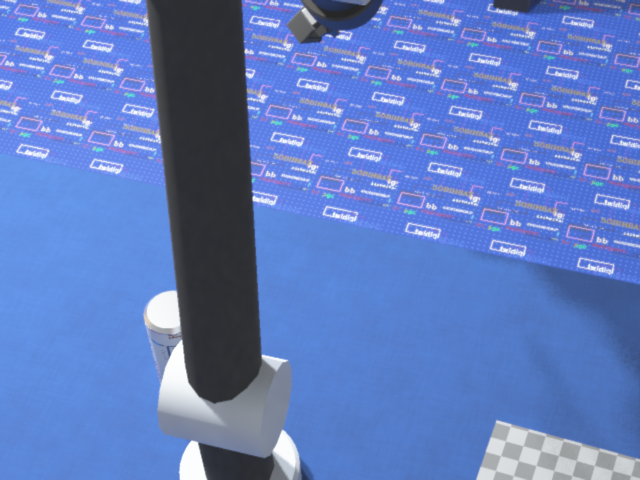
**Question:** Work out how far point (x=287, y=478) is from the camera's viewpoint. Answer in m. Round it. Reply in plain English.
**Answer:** Roughly 1.3 meters.

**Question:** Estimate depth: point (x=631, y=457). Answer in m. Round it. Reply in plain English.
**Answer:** Maybe 1.4 meters.

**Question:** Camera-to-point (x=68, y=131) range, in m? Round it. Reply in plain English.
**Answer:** It's roughly 2.7 meters from the lens.

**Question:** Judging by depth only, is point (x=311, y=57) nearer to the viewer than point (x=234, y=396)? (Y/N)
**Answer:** N

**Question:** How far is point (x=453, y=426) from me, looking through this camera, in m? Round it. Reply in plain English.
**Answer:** It's about 1.4 meters away.

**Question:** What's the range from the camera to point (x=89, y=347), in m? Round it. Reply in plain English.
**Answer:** Maybe 1.5 meters.

